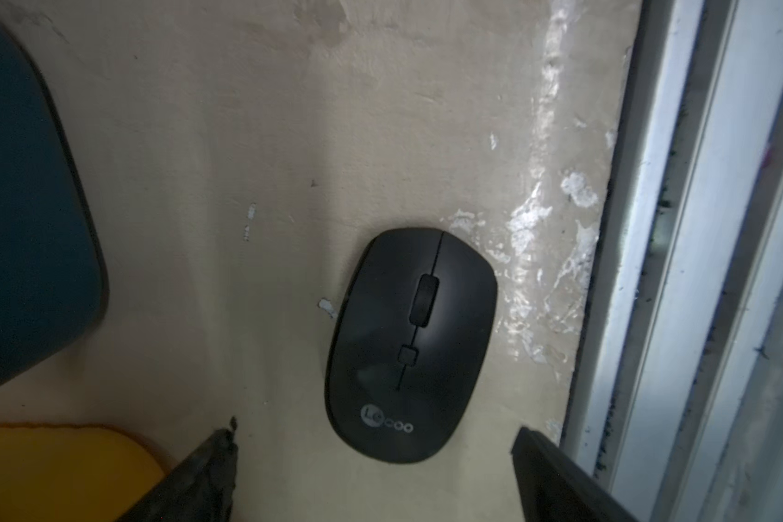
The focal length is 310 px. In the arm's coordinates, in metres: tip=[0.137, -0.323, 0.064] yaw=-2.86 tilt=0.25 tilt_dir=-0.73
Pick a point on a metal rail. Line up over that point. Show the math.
Metal rail: at (672, 288)
Spot straight below the gripper: (391, 399)
Offset right in the image ≈ 0.106 m
Offset up in the image ≈ 0.036 m
Image right, in the arm's axes = (cos(yaw), sin(yaw)) = (cos(-2.86), sin(-2.86)) = (-0.961, -0.278)
Image up, in the arm's axes = (-sin(yaw), cos(yaw)) = (0.278, -0.961)
Move = offset right × image right + offset up × image up = 0.106 × (-0.961, -0.278) + 0.036 × (0.278, -0.961) = (-0.092, -0.064) m
New position = tip + move = (0.137, -0.323) + (-0.092, -0.064) = (0.045, -0.387) m
Distance to move = √((-0.092)² + (-0.064)²) = 0.112 m
Lined up before moving (within 0.02 m)? 0.112 ≥ 0.02, so no
